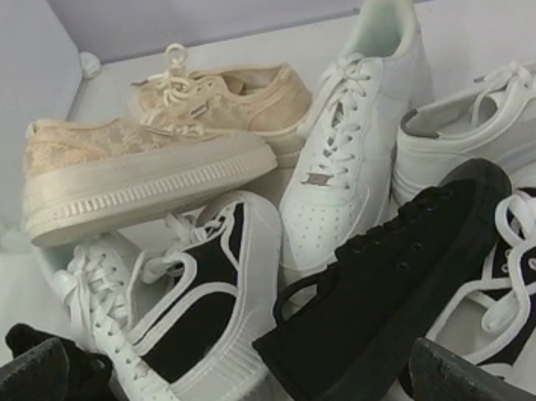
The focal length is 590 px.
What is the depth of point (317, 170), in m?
0.486
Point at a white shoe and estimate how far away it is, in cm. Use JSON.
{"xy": [533, 111], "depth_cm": 45.8}
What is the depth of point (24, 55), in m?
0.685
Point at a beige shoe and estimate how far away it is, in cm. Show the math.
Location: (118, 173)
Edge pixels: (24, 183), (244, 183)
Span in the image = 244 − 24 = 220 px
Physical span ≈ 17.7 cm
Distance from the camera = focal length × physical span ÷ span in the image = 590 × 17.7 ÷ 220 = 47.5 cm
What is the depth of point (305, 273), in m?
0.466
